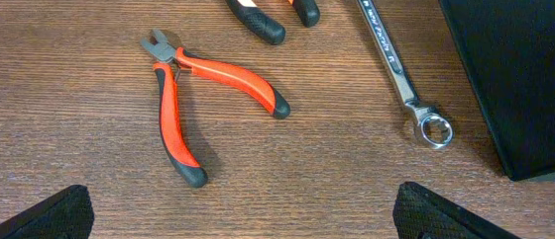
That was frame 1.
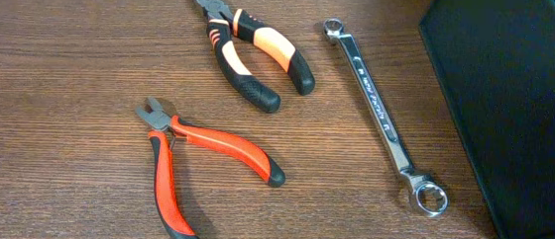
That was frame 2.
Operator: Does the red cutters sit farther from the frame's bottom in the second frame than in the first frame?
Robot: No.
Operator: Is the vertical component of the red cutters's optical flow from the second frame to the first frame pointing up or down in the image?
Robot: Up.
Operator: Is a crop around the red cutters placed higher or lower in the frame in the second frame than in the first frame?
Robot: Lower.
